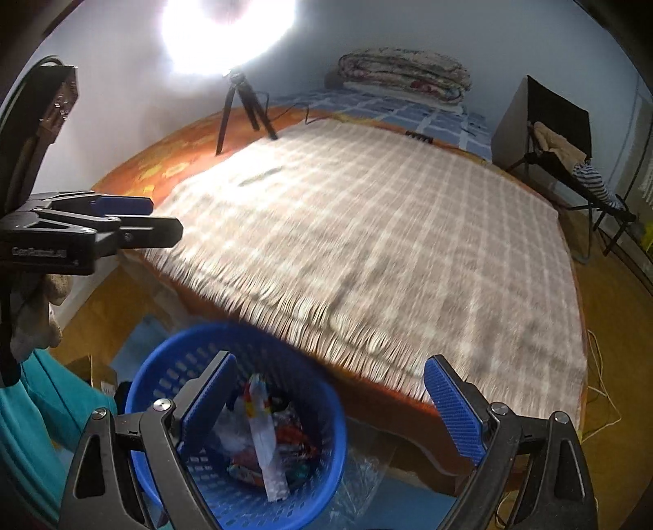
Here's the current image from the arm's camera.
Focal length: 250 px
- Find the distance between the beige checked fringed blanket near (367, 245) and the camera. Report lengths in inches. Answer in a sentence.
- Along the camera's viewing axis, the beige checked fringed blanket near (367, 245) is 10.9 inches out.
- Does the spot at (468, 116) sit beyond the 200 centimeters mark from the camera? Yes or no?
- no
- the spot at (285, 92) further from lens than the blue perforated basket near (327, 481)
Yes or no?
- yes
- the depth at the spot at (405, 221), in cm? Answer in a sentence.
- From where the picture was taken, the spot at (405, 221) is about 30.6 centimeters away.
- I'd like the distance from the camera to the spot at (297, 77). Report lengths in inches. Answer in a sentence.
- Along the camera's viewing axis, the spot at (297, 77) is 39.5 inches out.
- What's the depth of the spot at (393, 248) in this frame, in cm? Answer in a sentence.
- Along the camera's viewing axis, the spot at (393, 248) is 27.4 centimeters out.
